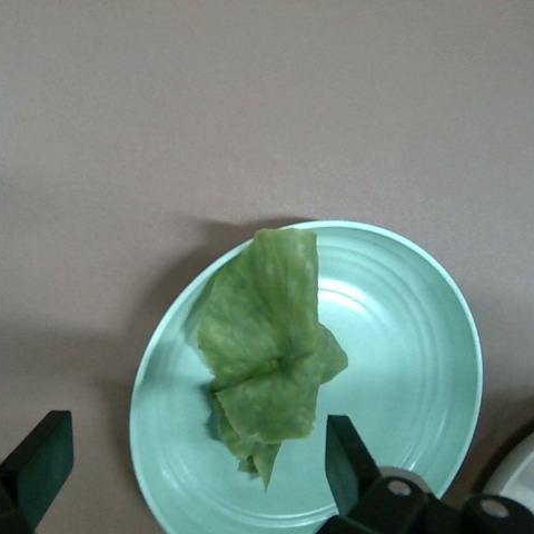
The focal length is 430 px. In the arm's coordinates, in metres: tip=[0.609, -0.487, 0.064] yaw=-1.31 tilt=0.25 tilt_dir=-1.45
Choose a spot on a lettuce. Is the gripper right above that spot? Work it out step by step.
Lettuce: pixel (270, 344)
Where the gripper would land: (180, 383)
Offset right in the picture ≈ 0.042 m
Offset up in the picture ≈ 0.022 m
Picture right, in the arm's axes = (cos(yaw), sin(yaw)) = (cos(-1.31), sin(-1.31)) = (0.258, -0.966)
Picture up, in the arm's axes = (-sin(yaw), cos(yaw)) = (0.966, 0.258)
Move = offset right · picture right + offset up · picture up = 0.042 · (0.258, -0.966) + 0.022 · (0.966, 0.258) = (0.032, -0.035) m
New position = tip + move = (0.609, -0.487) + (0.032, -0.035) = (0.641, -0.522) m
Length of the move = √(0.032² + (-0.035)²) = 0.047 m
Lined up (within 0.02 m)? 0.047 ≥ 0.02, so no
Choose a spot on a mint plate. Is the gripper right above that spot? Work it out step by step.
Mint plate: pixel (414, 356)
Where the gripper would land: (180, 383)
Offset right in the picture ≈ 0.138 m
Offset up in the picture ≈ -0.001 m
Picture right, in the arm's axes = (cos(yaw), sin(yaw)) = (cos(-1.31), sin(-1.31)) = (0.258, -0.966)
Picture up, in the arm's axes = (-sin(yaw), cos(yaw)) = (0.966, 0.258)
Move = offset right · picture right + offset up · picture up = 0.138 · (0.258, -0.966) + (-0.001) · (0.966, 0.258) = (0.035, -0.134) m
New position = tip + move = (0.609, -0.487) + (0.035, -0.134) = (0.644, -0.621) m
Length of the move = √(0.035² + (-0.134)²) = 0.138 m
Lined up (within 0.02 m)? 0.138 ≥ 0.02, so no
